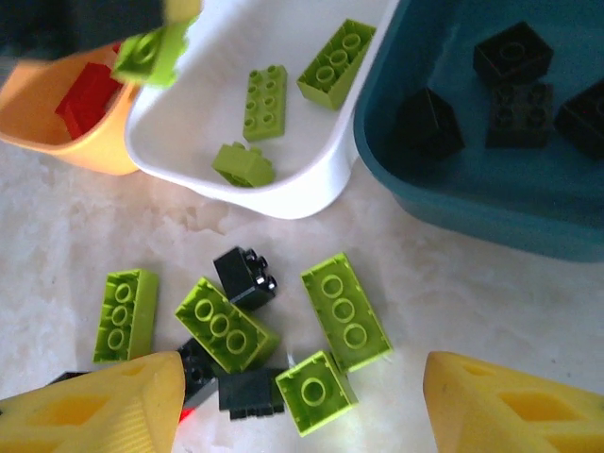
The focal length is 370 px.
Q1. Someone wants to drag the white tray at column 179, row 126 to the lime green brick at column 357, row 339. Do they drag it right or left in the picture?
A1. right

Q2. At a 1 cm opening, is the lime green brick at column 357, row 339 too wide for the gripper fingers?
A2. Yes.

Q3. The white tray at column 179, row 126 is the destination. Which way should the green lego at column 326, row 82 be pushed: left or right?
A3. left

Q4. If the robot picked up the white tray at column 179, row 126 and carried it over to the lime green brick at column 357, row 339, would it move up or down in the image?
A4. down

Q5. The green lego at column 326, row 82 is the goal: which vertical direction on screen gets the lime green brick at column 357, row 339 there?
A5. up

